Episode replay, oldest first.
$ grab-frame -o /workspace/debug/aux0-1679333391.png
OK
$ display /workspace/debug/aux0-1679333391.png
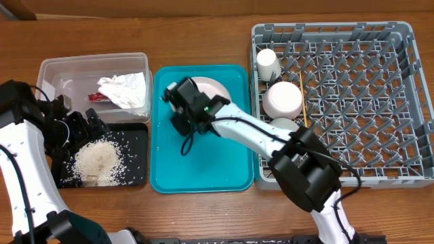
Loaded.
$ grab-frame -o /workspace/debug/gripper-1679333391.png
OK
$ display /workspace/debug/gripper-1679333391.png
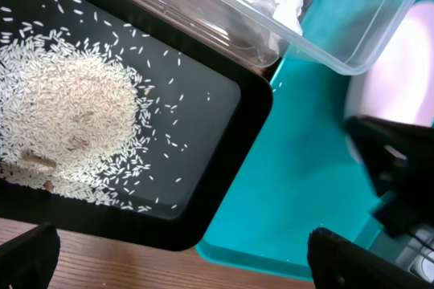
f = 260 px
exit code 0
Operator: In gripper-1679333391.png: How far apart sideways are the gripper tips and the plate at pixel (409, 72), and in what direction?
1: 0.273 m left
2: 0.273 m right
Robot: 2
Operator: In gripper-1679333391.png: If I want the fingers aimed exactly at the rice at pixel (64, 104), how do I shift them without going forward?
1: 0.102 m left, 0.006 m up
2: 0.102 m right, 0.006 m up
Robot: 1
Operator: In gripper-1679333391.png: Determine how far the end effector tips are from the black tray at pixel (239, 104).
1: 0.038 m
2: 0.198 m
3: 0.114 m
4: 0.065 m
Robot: 2
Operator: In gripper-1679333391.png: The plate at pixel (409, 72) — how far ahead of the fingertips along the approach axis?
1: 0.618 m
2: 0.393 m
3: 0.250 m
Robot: 3
